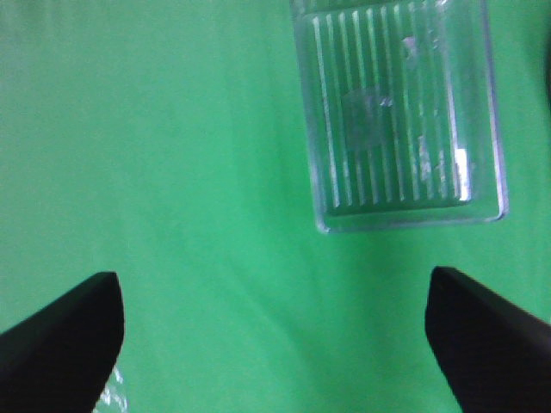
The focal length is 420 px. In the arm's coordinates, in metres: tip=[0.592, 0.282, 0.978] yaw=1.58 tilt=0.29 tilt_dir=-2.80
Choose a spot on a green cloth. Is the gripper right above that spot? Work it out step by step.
Green cloth: pixel (153, 163)
Spot straight below the gripper: (296, 200)
Gap right in the image ≈ -0.126 m
Gap up in the image ≈ 0.029 m
Image right, in the arm's axes = (cos(yaw), sin(yaw)) = (cos(1.58), sin(1.58)) = (-0.009, 1.000)
Image up, in the arm's axes = (-sin(yaw), cos(yaw)) = (-1.000, -0.009)
Move = gap right × image right + gap up × image up = -0.126 × (-0.009, 1.000) + 0.029 × (-1.000, -0.009) = (-0.028, -0.126) m
Goal = tip + move = (0.592, 0.282) + (-0.028, -0.126) = (0.564, 0.156) m
Length of the move = √((-0.028)² + (-0.126)²) = 0.129 m
Lined up (within 0.02 m)? 0.129 ≥ 0.02, so no
